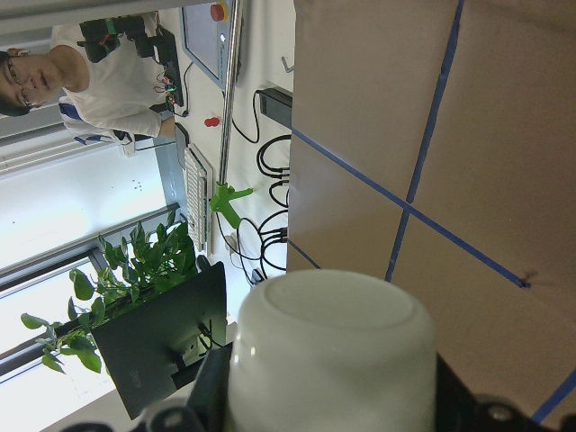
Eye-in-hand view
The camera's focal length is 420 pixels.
what's the real distance the spot at <59, 85> to the spot at <507, 365>
In centimeters, please. Round it. Answer in a sentence.

distance from the spot at <59, 85> to the spot at <507, 365> is roughly 136 cm

what's the real distance the spot at <170, 356> to the spot at <210, 315>
In centimeters, please. Round it. Answer in a sentence.

distance from the spot at <170, 356> to the spot at <210, 315> is roughly 14 cm

what's the real distance the spot at <501, 76> to the spot at <364, 96>
In centimeters, please. Round it. Answer in a sentence.

distance from the spot at <501, 76> to the spot at <364, 96> is roughly 17 cm

depth of the spot at <210, 315>
In centimeters, please. Round it. Answer in a sentence.

Seen from the camera, the spot at <210, 315> lies at a depth of 108 cm.

How far away does the spot at <501, 76> sit from the point where this was shot? In centimeters, please. Round it. Answer in a sentence.

The spot at <501, 76> has a depth from the camera of 37 cm.

what depth is the spot at <364, 96> at
In centimeters, please. Round it. Answer in a sentence.

As far as I can tell, the spot at <364, 96> is 51 cm from the camera.

